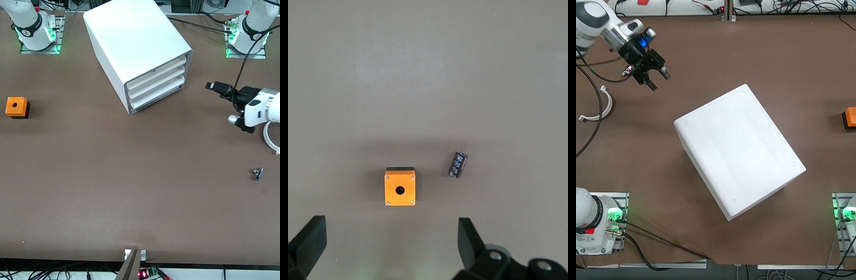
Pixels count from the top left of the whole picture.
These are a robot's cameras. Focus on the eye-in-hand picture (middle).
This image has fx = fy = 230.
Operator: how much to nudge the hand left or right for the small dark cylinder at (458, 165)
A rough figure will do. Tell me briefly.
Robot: Looks like 14 cm right.
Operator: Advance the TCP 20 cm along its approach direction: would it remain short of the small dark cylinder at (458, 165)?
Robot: yes
